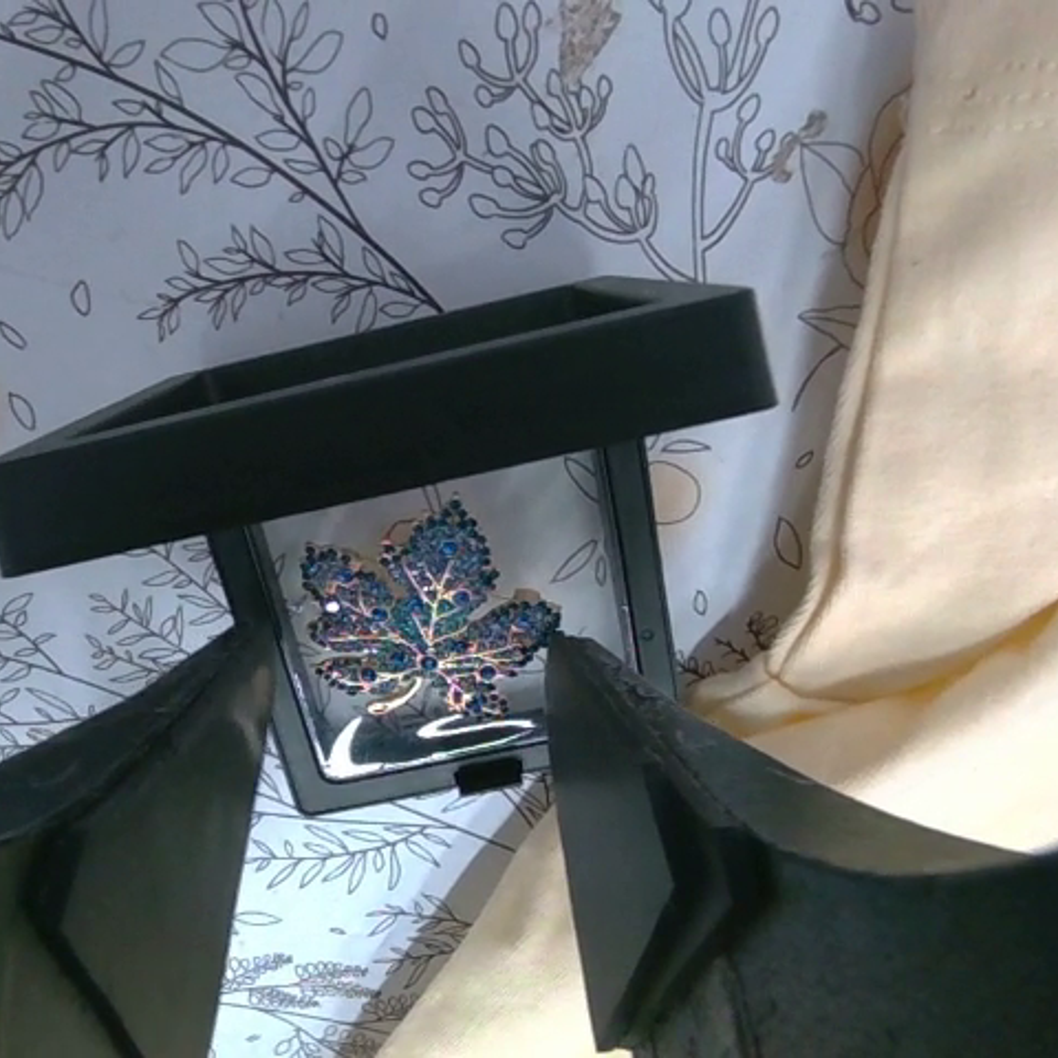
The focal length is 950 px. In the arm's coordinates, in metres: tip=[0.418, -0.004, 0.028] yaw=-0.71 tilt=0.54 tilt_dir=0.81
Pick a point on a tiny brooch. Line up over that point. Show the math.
Tiny brooch: at (395, 627)
Going straight down, the gripper lands at: (402, 649)
Gap right in the image ≈ -0.001 m
Gap up in the image ≈ 0.004 m
Image right, in the arm's axes = (cos(yaw), sin(yaw)) = (cos(-0.71), sin(-0.71)) = (0.758, -0.652)
Image up, in the arm's axes = (-sin(yaw), cos(yaw)) = (0.652, 0.758)
Move = gap right × image right + gap up × image up = -0.001 × (0.758, -0.652) + 0.004 × (0.652, 0.758) = (0.002, 0.004) m
Goal = tip + move = (0.418, -0.004) + (0.002, 0.004) = (0.420, 0.000) m
Length of the move = √(0.002² + 0.004²) = 0.004 m
Lined up to begin with (within 0.02 m)? 0.004 < 0.02, so yes
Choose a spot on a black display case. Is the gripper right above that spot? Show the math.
Black display case: at (351, 457)
Going straight down, the gripper lands at: (402, 649)
Gap right in the image ≈ -0.006 m
Gap up in the image ≈ 0.048 m
Image right, in the arm's axes = (cos(yaw), sin(yaw)) = (cos(-0.71), sin(-0.71)) = (0.758, -0.652)
Image up, in the arm's axes = (-sin(yaw), cos(yaw)) = (0.652, 0.758)
Move = gap right × image right + gap up × image up = -0.006 × (0.758, -0.652) + 0.048 × (0.652, 0.758) = (0.027, 0.040) m
Goal = tip + move = (0.418, -0.004) + (0.027, 0.040) = (0.445, 0.036) m
Length of the move = √(0.027² + 0.040²) = 0.048 m
Lined up (within 0.02 m)? 0.048 ≥ 0.02, so no
